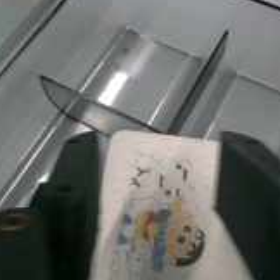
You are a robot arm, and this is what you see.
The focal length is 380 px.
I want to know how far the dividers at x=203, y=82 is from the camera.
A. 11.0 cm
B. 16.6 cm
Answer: B
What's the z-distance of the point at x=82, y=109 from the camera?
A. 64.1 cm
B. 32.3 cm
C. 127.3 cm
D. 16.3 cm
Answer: D
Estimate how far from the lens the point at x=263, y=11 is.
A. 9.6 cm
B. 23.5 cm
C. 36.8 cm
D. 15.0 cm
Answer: D
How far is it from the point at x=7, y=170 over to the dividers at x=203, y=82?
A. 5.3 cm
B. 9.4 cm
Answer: B
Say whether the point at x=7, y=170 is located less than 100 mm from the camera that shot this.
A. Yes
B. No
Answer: B
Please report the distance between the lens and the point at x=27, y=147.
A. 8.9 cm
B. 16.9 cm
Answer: B
